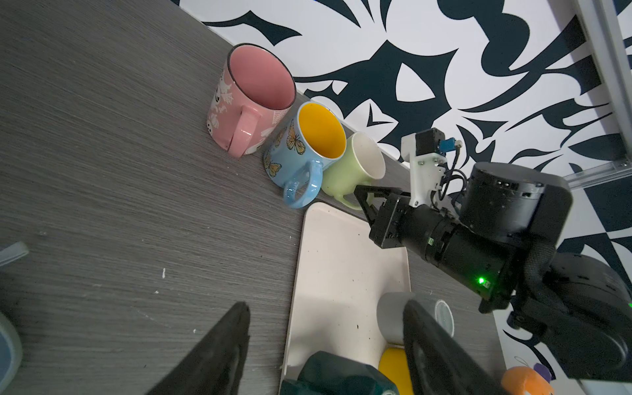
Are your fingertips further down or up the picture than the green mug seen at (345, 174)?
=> down
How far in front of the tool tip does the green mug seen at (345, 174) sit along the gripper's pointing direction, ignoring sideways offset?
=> 10.5 in
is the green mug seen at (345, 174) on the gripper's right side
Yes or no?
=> yes
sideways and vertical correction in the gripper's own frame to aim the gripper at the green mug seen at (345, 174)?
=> right 1.5 in, then down 2.1 in
